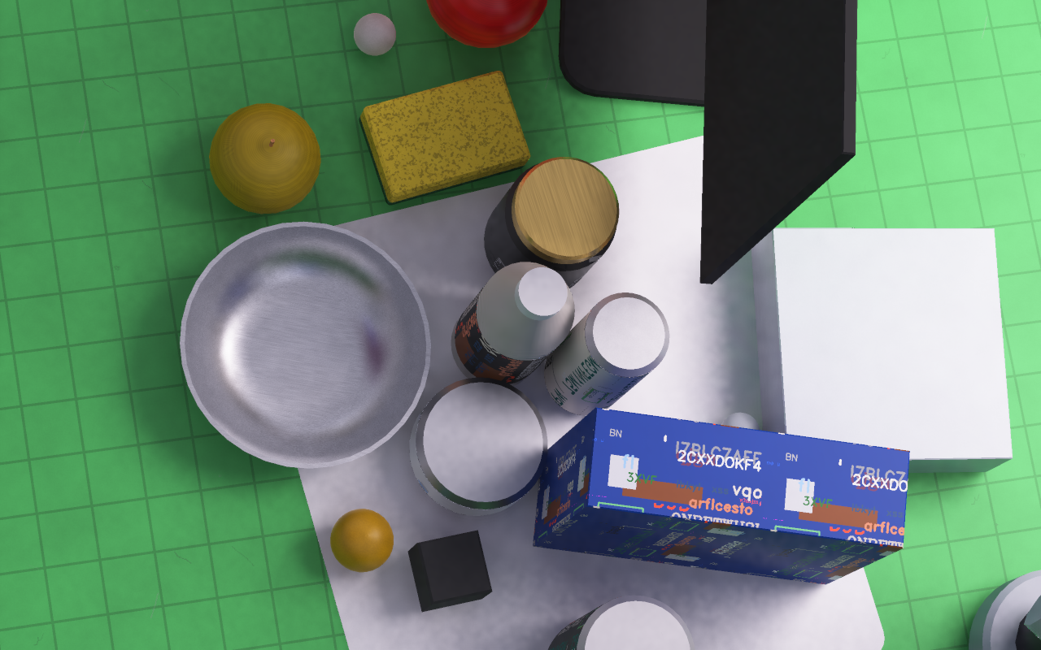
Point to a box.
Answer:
[885, 341]

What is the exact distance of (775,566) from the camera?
2002 millimetres

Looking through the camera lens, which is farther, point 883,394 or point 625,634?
point 883,394

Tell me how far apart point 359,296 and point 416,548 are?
0.561 feet

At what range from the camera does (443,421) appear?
6.525ft

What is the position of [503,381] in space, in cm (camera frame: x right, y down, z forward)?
(-1.1, 3.6, 201.1)

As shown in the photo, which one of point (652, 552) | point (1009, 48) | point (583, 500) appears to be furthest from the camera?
point (1009, 48)

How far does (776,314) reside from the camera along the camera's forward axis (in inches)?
79.99

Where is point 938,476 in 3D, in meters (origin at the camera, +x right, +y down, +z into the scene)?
(0.276, 0.100, 2.082)

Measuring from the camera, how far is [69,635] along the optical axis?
6.400 ft

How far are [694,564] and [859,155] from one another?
1.009 feet

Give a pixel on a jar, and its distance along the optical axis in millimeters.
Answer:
(555,218), 1965 millimeters

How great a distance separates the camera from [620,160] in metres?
2.09

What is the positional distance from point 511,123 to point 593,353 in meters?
0.21

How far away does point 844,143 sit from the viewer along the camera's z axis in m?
1.70

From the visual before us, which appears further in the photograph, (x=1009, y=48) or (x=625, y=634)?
(x=1009, y=48)

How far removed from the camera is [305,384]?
6.590ft

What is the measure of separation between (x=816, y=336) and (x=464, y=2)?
0.31 metres

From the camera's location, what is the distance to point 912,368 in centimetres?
203.8
